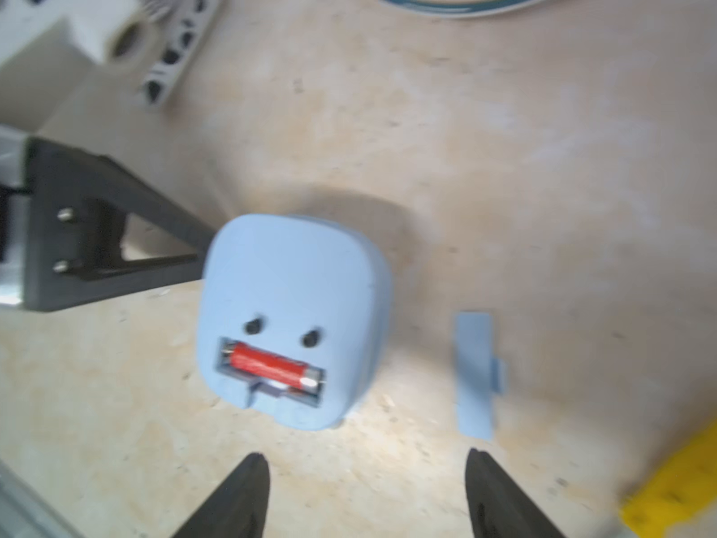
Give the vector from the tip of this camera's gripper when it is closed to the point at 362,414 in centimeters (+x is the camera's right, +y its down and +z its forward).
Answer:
(-0.1, 1.9, 7.0)

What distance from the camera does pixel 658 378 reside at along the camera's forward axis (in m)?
0.12

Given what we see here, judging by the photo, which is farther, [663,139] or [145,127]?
[145,127]

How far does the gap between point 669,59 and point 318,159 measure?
163 millimetres

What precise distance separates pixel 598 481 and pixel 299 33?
0.26 metres

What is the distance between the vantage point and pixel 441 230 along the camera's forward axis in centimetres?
15.3

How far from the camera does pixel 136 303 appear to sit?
215 millimetres

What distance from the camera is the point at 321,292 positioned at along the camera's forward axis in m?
0.13

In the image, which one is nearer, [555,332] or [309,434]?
[555,332]

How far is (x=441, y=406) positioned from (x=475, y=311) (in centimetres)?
4.8

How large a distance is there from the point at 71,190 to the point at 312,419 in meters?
0.13

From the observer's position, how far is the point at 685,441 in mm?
119

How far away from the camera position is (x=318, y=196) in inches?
6.88

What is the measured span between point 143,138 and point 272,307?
16.5 centimetres

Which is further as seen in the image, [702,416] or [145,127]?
[145,127]

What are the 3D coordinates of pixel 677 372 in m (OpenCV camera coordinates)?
(0.136, 0.041, 0.121)

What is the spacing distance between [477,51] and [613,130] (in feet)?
0.23

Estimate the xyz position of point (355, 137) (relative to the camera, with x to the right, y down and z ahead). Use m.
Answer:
(-0.002, -0.067, 0.169)

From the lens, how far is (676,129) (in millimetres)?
125

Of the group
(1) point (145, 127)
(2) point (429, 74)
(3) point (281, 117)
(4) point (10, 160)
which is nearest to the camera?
(4) point (10, 160)

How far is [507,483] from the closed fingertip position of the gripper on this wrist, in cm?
4.0

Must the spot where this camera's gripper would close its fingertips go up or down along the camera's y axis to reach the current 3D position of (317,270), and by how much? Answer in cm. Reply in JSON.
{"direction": "up", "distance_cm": 5.5}

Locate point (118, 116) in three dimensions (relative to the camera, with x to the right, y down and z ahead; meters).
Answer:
(-0.168, -0.099, 0.223)

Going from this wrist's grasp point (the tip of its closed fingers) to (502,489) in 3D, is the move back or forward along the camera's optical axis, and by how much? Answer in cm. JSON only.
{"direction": "back", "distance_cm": 2.2}

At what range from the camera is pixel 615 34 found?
13.4cm

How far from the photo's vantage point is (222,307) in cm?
14.6

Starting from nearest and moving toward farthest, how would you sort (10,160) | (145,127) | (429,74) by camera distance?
1. (10,160)
2. (429,74)
3. (145,127)
